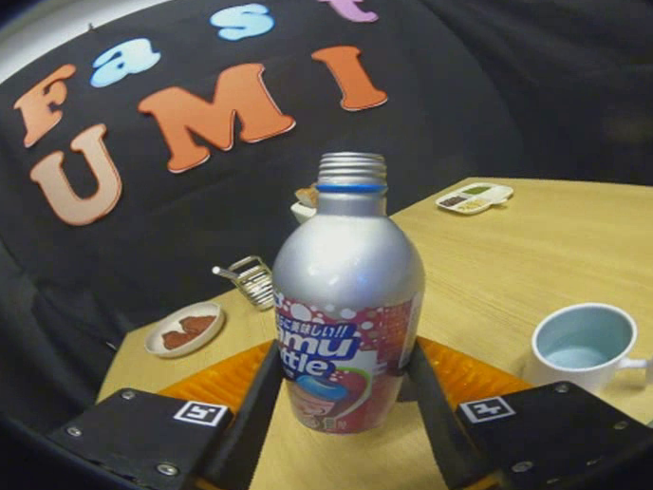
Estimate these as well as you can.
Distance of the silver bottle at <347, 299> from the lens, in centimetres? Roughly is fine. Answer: roughly 10 centimetres
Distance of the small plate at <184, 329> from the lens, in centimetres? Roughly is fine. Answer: roughly 56 centimetres
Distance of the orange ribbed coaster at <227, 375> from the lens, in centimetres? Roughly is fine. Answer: roughly 10 centimetres
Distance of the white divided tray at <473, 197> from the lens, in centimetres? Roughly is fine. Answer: roughly 58 centimetres
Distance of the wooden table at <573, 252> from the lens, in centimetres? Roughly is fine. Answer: roughly 31 centimetres
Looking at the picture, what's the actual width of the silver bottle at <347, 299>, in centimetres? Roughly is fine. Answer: roughly 6 centimetres
